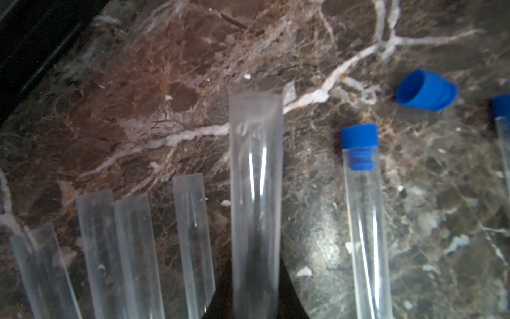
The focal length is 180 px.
What's the left/right, up/down, in/out move that gets the jaws onto the loose stopper? (Unit: inches) Tell me briefly. Answer: Estimate: 3.1 inches to the right, 3.0 inches up and 0.9 inches forward.
how far to the tube from the fingertips
(Unit: inches) Tell me briefly. Answer: 2.4 inches, roughly.
